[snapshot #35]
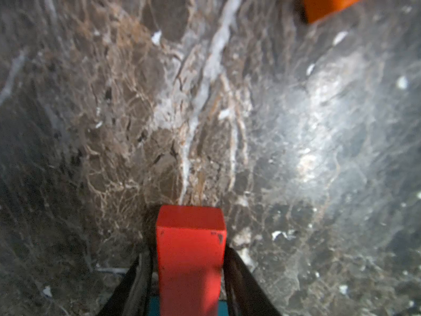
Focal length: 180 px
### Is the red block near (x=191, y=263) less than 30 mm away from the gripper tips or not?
yes

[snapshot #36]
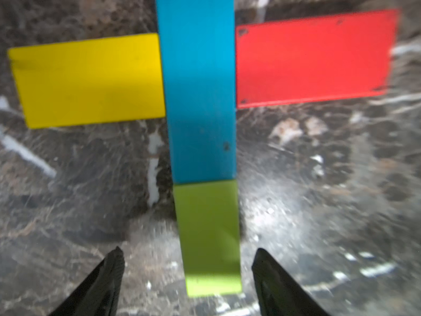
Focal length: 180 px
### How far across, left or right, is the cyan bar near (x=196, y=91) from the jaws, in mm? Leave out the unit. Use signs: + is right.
+5

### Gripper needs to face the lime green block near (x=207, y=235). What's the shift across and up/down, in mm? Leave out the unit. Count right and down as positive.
+11, -15

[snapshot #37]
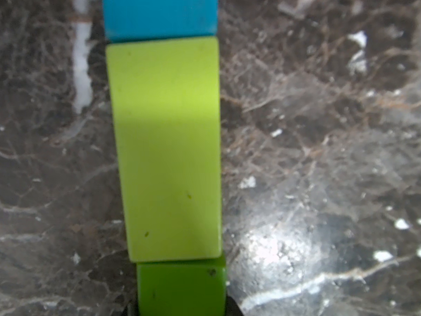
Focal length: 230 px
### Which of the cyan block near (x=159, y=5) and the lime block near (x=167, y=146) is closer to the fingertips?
lime block

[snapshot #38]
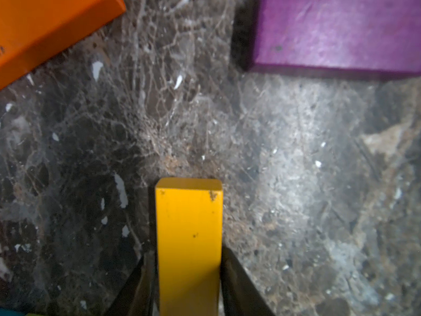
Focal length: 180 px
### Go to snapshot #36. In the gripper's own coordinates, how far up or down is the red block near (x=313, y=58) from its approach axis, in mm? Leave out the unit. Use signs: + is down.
-88

